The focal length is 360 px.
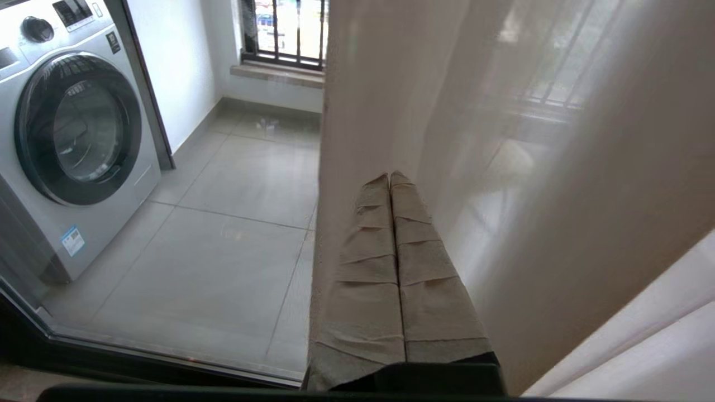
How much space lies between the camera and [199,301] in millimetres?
1261

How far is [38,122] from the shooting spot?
955 mm

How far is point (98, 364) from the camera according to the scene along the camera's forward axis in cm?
104.3

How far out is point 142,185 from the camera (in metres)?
1.48

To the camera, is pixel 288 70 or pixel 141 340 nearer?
pixel 141 340

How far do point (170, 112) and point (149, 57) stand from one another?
262 mm

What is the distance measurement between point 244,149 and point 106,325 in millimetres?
1002

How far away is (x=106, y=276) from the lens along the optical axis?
1290 mm

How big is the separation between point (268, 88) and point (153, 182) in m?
0.83

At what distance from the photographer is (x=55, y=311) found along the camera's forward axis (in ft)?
3.84

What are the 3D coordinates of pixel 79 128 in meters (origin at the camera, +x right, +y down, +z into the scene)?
(-0.874, -0.244, 1.111)

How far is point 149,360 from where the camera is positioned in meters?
1.03

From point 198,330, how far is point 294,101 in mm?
1357

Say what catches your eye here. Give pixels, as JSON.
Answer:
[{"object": "sheer white curtain", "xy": [502, 167]}]

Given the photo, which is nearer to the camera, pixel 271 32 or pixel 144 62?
pixel 144 62

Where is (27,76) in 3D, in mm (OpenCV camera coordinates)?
(-859, -335, 922)

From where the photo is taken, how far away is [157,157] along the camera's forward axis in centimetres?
157.2
